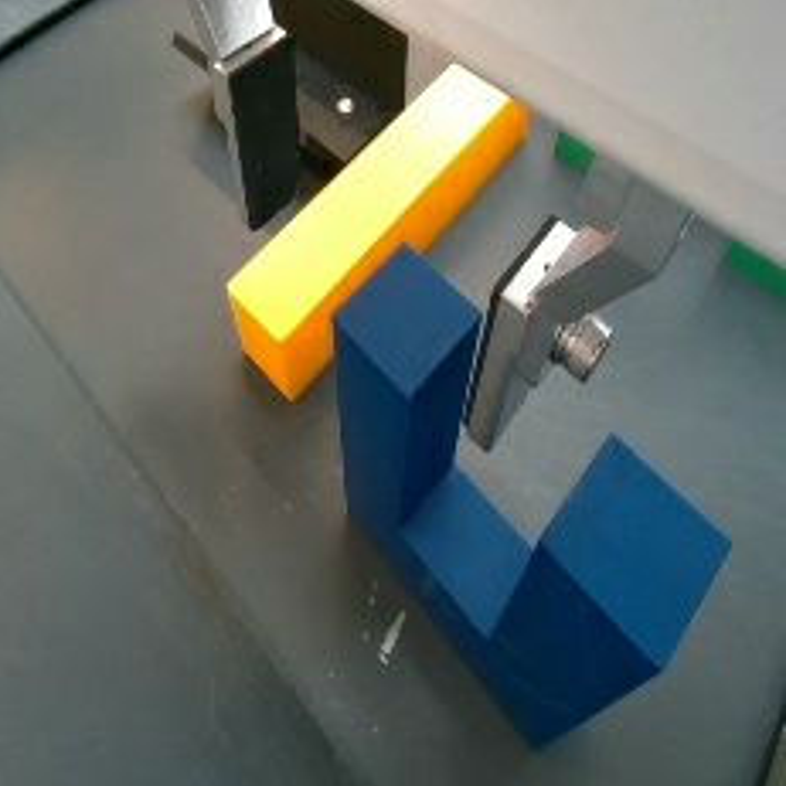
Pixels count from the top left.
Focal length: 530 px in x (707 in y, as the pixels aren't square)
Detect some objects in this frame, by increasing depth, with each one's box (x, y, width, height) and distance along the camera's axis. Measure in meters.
- blue U-shaped block: [333, 248, 395, 497]; 0.129 m
- green block: [725, 242, 61, 54]; 0.269 m
- yellow rectangular block: [228, 65, 299, 337]; 0.271 m
- green block: [555, 133, 40, 41]; 0.310 m

